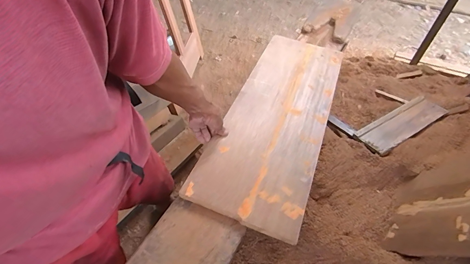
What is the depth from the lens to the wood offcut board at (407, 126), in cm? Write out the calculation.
Opposite edges: (367, 146), (432, 102)
True size parallel to the image plane ≈ 29.1 cm
Size in the image = √((432 - 367)² + (146 - 102)²) = 78 px
Focal length ≈ 290 px
Distance from the camera = focal length · true size / size in the image = 290 · 29.1 / 78 = 108.2 cm
